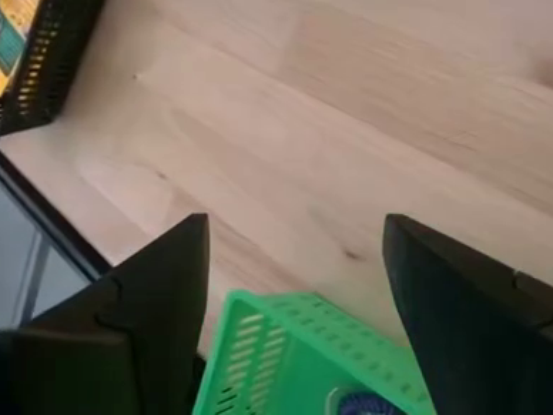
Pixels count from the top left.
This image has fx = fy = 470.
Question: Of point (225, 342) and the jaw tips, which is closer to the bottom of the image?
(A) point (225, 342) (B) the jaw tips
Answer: (A) point (225, 342)

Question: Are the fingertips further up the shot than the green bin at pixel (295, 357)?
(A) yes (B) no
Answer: (A) yes

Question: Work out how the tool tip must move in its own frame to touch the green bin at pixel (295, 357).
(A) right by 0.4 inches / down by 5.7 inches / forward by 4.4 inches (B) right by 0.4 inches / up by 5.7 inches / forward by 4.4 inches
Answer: (A) right by 0.4 inches / down by 5.7 inches / forward by 4.4 inches

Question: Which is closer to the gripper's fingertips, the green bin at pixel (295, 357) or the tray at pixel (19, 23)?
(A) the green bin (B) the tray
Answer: (A) the green bin

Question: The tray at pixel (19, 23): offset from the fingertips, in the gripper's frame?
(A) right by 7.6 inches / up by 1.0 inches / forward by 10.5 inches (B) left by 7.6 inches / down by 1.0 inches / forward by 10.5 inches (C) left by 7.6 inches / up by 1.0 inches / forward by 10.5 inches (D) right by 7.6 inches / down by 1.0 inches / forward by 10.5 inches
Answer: (C) left by 7.6 inches / up by 1.0 inches / forward by 10.5 inches

